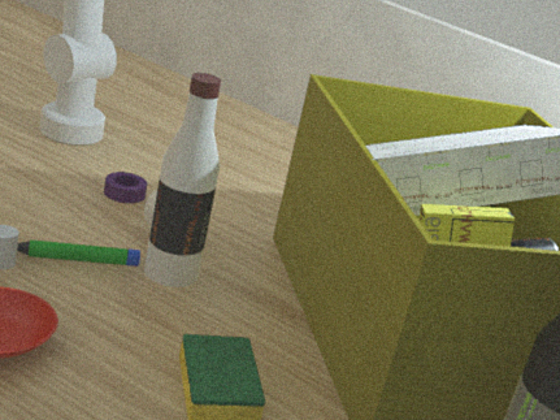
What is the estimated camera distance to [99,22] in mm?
1244

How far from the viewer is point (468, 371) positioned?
2.621 feet

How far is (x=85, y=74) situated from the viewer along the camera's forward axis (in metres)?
1.25

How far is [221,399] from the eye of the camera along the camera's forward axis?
0.81 meters

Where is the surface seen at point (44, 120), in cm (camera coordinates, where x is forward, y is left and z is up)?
(128.2, 31.7, 12.1)

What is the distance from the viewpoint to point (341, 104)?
108.8 cm

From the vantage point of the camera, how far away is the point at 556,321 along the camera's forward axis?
0.68 meters

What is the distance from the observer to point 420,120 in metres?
1.12

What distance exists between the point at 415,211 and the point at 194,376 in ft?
0.85

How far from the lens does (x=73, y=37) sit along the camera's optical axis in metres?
1.24

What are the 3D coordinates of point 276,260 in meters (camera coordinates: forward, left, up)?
(1.110, 0.004, -0.062)

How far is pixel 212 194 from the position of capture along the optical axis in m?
0.98

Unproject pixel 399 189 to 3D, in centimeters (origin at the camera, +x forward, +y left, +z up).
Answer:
(87.1, -11.5, 2.0)
